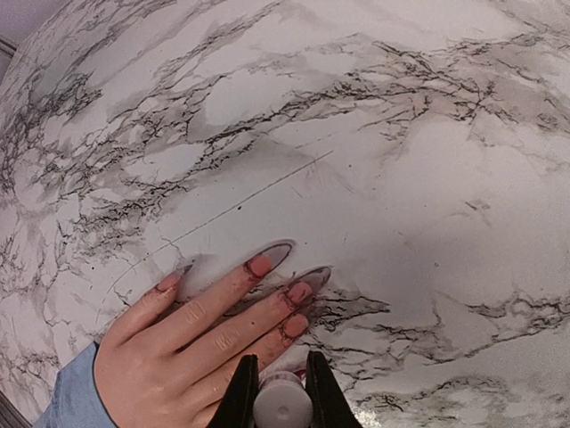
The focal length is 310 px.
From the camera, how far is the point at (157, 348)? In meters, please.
Roughly 0.141 meters from the viewpoint.
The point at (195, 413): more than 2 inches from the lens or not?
yes
